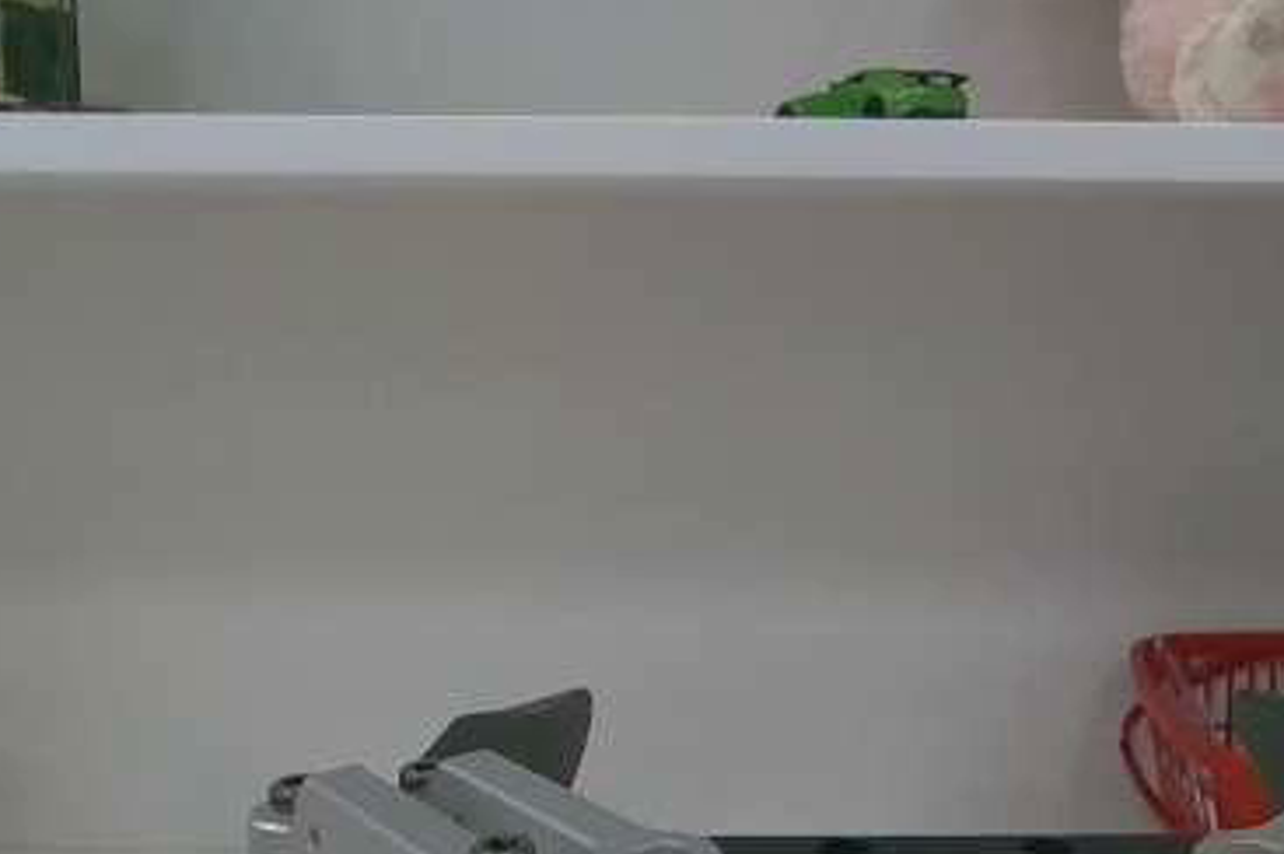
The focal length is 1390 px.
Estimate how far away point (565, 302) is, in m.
0.67
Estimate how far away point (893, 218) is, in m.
0.67
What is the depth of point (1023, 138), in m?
0.43
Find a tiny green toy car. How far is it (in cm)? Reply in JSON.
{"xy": [883, 92], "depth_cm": 48.8}
